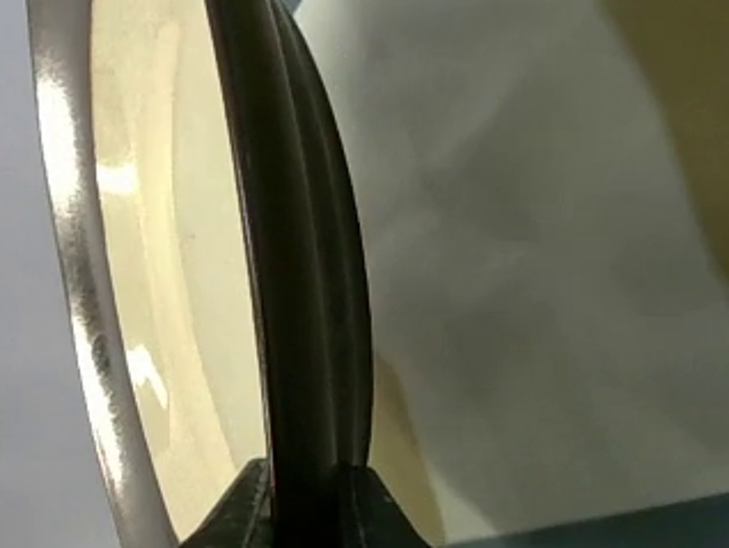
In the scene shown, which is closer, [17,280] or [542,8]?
[542,8]

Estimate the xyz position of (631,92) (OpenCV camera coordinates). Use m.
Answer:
(0.056, -0.038, 0.198)

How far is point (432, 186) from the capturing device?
0.852 ft

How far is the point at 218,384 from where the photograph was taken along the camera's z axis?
255mm

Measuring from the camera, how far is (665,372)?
0.196 m

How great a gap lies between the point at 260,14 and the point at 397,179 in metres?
0.155

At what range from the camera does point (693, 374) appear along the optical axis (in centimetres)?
19.0

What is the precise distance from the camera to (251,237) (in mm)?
115

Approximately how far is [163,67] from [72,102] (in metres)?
0.047

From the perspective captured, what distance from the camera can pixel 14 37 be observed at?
1.944 feet

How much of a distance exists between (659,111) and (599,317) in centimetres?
4.8

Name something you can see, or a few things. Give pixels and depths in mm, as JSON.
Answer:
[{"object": "plate", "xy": [168, 191], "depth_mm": 267}]

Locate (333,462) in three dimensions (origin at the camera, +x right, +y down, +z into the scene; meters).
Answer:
(-0.004, 0.026, 0.123)

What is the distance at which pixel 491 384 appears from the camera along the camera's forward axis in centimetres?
25.0

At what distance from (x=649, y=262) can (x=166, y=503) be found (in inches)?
6.29

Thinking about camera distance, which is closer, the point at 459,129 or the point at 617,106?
the point at 617,106

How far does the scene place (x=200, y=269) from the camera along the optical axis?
0.838 ft

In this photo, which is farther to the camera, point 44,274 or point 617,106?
point 44,274
